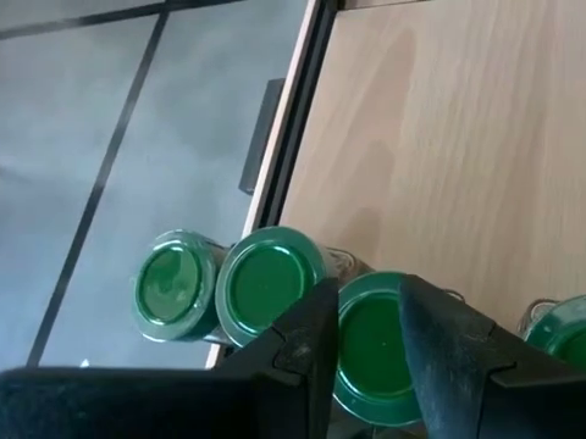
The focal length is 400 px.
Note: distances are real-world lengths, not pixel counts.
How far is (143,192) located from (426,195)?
61.65 inches

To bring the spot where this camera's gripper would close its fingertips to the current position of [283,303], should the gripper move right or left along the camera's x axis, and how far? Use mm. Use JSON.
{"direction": "left", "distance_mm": 24}

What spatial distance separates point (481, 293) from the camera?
7.90 inches

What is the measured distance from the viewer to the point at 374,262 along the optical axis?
0.233 metres

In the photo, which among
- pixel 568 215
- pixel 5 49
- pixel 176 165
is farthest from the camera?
pixel 5 49

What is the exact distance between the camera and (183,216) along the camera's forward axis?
1.495 metres

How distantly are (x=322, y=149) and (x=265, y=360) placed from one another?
0.228 meters

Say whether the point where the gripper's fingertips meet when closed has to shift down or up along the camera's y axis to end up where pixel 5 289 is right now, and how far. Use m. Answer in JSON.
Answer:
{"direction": "down", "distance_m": 0.293}

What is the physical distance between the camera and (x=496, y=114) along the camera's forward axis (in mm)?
226

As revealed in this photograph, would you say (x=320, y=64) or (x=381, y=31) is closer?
(x=381, y=31)

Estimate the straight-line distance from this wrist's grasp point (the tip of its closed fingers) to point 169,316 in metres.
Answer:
0.083

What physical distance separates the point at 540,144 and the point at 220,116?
1.470m

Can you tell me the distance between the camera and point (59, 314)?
5.401 feet

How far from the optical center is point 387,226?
9.33 inches

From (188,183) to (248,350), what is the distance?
60.15 inches

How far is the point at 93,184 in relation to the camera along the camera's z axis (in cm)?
181.2

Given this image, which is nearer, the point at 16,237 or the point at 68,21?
the point at 16,237

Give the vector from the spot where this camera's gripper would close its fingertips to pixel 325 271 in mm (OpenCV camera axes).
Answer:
(-10, -3, 23)

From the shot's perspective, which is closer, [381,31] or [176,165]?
[381,31]

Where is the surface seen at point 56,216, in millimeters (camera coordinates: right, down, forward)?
(-1052, -13, 1869)

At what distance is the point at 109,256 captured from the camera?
1616 millimetres

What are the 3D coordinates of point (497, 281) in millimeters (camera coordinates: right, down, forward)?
(108, 33, 199)

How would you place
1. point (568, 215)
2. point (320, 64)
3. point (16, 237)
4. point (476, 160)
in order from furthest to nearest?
point (16, 237)
point (320, 64)
point (476, 160)
point (568, 215)

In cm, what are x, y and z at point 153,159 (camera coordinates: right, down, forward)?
(-56.7, -24.7, 167.8)

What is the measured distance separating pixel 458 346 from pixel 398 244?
17.0 cm

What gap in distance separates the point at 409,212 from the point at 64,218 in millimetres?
1927

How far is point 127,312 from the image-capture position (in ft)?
4.833
